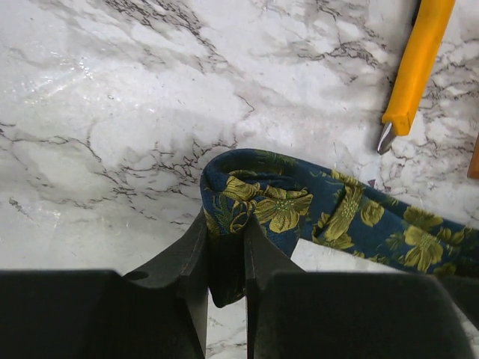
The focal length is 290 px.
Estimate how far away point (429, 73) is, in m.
0.222
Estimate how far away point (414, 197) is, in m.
0.255
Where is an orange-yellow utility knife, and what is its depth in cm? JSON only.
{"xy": [416, 65], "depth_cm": 21.2}
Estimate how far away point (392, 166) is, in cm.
24.4
